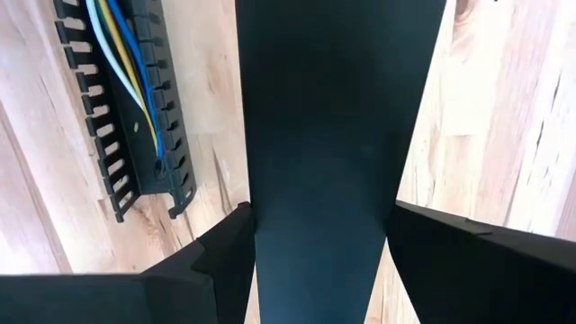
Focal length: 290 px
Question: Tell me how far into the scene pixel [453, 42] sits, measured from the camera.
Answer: 23.5cm.

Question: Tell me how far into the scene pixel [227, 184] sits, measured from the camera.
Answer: 26.1cm.

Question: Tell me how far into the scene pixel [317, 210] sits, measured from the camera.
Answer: 9.8cm.

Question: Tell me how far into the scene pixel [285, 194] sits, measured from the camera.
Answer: 9.5cm.

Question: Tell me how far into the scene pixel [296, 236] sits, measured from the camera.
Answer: 10.4cm.

